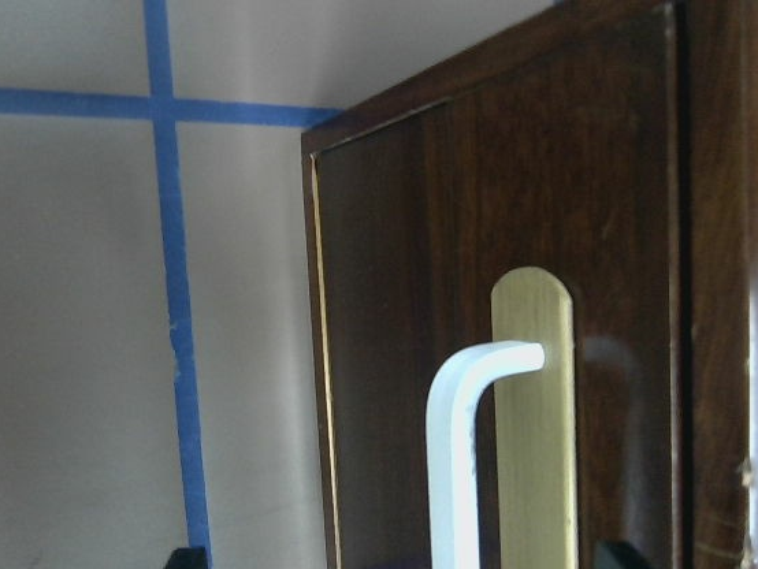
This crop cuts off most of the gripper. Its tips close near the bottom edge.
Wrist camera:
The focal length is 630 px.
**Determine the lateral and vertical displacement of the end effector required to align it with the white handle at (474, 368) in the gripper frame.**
20 millimetres to the right, 47 millimetres up

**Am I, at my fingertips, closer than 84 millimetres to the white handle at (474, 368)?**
Yes

